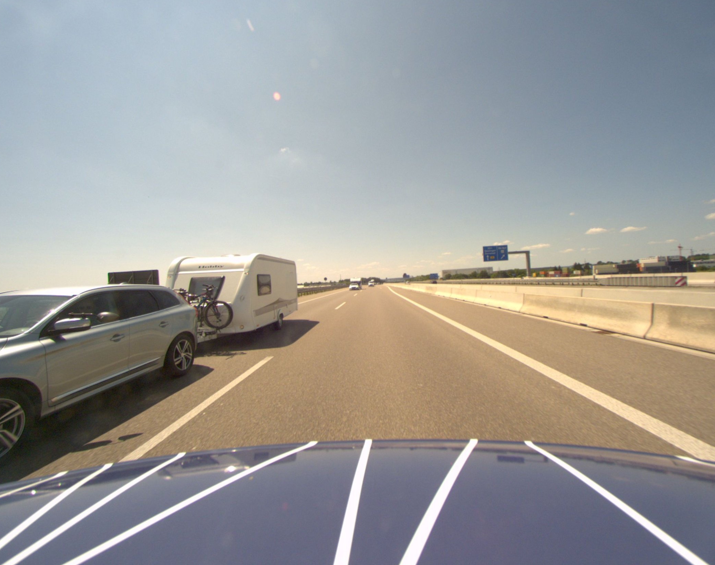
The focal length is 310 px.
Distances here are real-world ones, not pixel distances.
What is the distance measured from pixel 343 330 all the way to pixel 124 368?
22.8 feet

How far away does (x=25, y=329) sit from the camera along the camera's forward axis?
471cm

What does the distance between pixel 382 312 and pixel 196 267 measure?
9.60m

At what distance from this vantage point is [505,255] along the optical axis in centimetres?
7705

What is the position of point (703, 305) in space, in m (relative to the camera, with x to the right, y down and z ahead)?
(9.04, 0.61, 7.77)

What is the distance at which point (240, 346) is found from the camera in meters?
8.67

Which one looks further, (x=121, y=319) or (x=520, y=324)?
(x=520, y=324)

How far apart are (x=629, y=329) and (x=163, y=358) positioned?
9.92 metres

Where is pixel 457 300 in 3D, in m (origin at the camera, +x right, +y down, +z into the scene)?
(7.38, 1.29, 22.65)

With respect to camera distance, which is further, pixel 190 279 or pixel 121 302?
pixel 190 279

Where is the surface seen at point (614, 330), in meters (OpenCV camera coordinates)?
(6.50, 1.22, 7.60)

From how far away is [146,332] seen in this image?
190 inches

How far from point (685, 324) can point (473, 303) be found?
12791mm

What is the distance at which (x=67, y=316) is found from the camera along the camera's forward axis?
4782 mm

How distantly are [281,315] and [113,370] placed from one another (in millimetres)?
6820

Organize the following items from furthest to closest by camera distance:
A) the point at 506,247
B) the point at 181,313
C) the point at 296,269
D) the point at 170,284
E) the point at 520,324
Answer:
the point at 506,247 → the point at 296,269 → the point at 520,324 → the point at 170,284 → the point at 181,313

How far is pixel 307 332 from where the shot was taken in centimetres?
1072

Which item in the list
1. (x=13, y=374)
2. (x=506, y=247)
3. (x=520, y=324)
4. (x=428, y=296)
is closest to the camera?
(x=13, y=374)

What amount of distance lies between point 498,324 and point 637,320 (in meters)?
3.99

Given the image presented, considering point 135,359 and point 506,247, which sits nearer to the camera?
point 135,359

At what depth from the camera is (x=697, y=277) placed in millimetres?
31062

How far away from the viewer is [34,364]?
129 inches

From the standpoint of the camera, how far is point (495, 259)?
77250 mm
